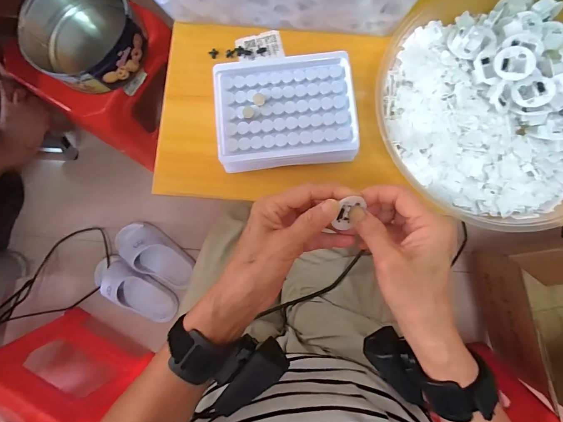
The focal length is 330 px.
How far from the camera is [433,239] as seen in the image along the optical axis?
0.234m

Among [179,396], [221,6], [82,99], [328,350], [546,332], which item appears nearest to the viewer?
[179,396]

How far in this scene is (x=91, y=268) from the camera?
0.882 m

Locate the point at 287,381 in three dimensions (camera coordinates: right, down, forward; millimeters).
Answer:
(8, 176, 348)

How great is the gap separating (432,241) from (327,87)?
0.171m

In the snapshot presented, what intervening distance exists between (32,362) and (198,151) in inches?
32.68

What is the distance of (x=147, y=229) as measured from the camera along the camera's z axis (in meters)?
0.845

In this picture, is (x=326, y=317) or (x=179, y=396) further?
(x=326, y=317)

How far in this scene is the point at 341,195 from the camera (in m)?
0.264

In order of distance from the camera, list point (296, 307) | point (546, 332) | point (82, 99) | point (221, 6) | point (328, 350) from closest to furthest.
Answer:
1. point (221, 6)
2. point (328, 350)
3. point (296, 307)
4. point (82, 99)
5. point (546, 332)

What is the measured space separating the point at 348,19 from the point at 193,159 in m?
0.216

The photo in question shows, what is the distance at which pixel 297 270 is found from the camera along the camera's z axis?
0.467 meters

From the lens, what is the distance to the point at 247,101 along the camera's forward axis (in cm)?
31.3

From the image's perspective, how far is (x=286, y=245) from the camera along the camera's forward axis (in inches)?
9.73

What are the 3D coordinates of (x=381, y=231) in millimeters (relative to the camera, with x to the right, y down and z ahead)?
(79, 16, 255)

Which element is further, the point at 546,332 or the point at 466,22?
the point at 546,332

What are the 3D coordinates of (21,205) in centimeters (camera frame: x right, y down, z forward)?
(-69.6, -1.7, 90.3)

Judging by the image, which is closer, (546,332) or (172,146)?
(172,146)

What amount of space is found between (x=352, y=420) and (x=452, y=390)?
110 mm

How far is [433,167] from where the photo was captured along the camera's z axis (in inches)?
11.96

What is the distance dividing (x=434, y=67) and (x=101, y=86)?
0.563 metres

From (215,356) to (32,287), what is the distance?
0.797m

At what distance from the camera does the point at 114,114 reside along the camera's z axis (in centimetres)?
64.0
